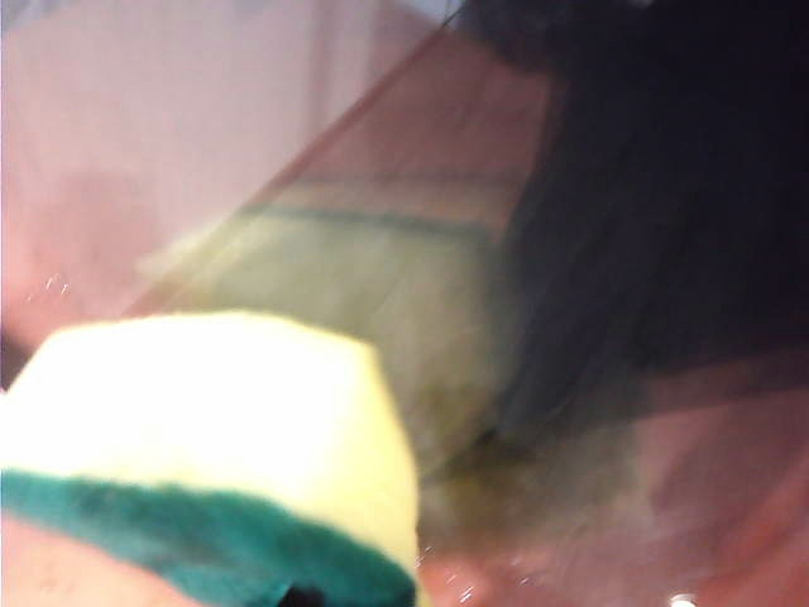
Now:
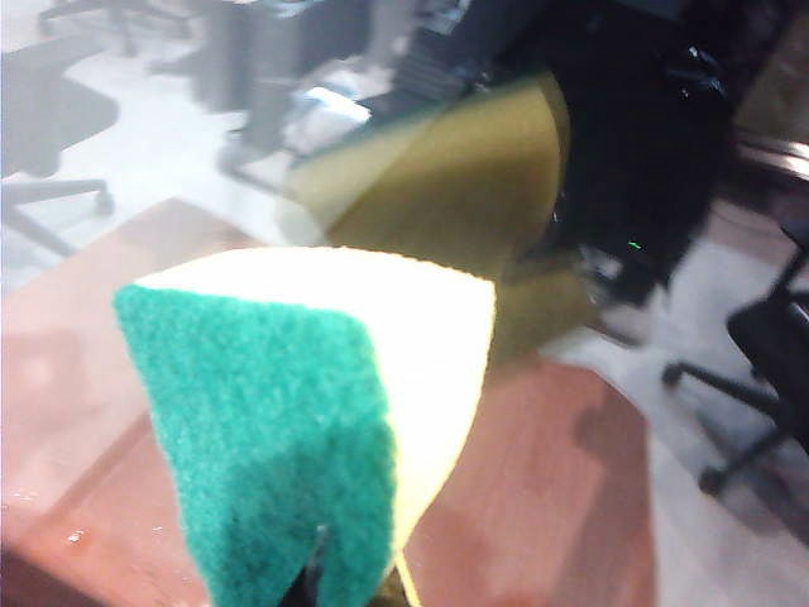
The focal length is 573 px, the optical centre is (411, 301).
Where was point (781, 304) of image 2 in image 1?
out of view
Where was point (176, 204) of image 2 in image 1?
out of view
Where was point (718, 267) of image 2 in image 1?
out of view
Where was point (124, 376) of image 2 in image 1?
[175, 147]
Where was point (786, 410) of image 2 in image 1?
out of view
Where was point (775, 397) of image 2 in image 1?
out of view
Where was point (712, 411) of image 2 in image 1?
out of view
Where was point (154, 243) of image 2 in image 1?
out of view
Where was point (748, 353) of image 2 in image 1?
out of view
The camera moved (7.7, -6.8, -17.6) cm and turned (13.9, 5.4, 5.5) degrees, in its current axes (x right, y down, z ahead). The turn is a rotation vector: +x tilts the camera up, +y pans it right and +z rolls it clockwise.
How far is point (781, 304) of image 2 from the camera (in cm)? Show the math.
Same point in image 1: out of view, so can't triangulate
Depth by eye ~ 150.0 cm
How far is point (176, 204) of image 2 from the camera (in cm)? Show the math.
Same point in image 1: out of view, so can't triangulate
Depth by eye ~ 82.0 cm
